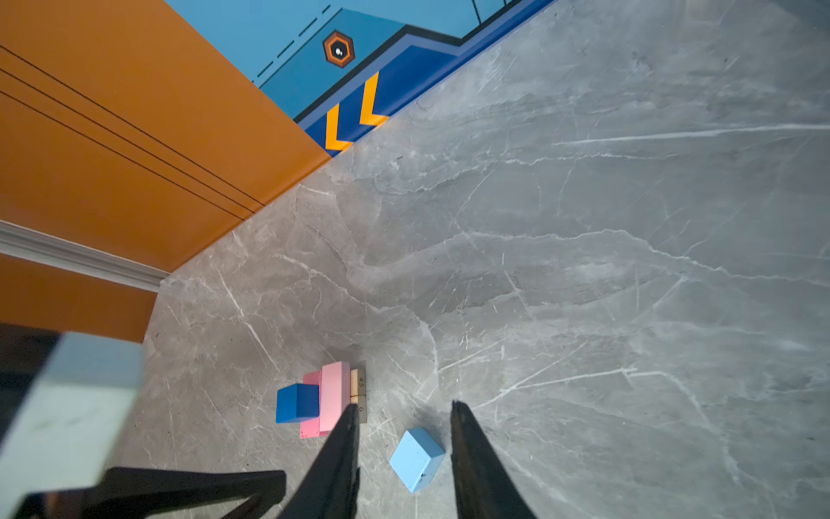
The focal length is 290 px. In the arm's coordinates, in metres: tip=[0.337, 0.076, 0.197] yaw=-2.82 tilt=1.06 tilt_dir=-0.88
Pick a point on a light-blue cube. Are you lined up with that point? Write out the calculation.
Light-blue cube: pixel (419, 455)
Spot straight below the gripper: (526, 415)
Gap right in the picture ≈ -0.083 m
Gap up in the picture ≈ -0.026 m
Picture right, in the arm's axes = (cos(yaw), sin(yaw)) = (cos(-2.82), sin(-2.82)) = (-0.949, -0.316)
Picture up, in the arm's axes = (-sin(yaw), cos(yaw)) = (0.316, -0.949)
Move = gap right · picture right + gap up · picture up = -0.083 · (-0.949, -0.316) + (-0.026) · (0.316, -0.949) = (0.071, 0.051) m
New position = tip + move = (0.337, 0.076) + (0.071, 0.051) = (0.408, 0.127) m
Length of the move = √(0.071² + 0.051²) = 0.087 m
Lined up (within 0.02 m)? 0.087 ≥ 0.02, so no
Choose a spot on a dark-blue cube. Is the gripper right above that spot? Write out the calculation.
Dark-blue cube: pixel (298, 398)
Spot straight below the gripper: (526, 415)
Gap right in the picture ≈ -0.204 m
Gap up in the picture ≈ 0.014 m
Picture right, in the arm's axes = (cos(yaw), sin(yaw)) = (cos(-2.82), sin(-2.82)) = (-0.949, -0.316)
Picture up, in the arm's axes = (-sin(yaw), cos(yaw)) = (0.316, -0.949)
Move = gap right · picture right + gap up · picture up = -0.204 · (-0.949, -0.316) + 0.014 · (0.316, -0.949) = (0.198, 0.051) m
New position = tip + move = (0.337, 0.076) + (0.198, 0.051) = (0.535, 0.127) m
Length of the move = √(0.198² + 0.051²) = 0.204 m
Lined up (within 0.02 m)? 0.204 ≥ 0.02, so no
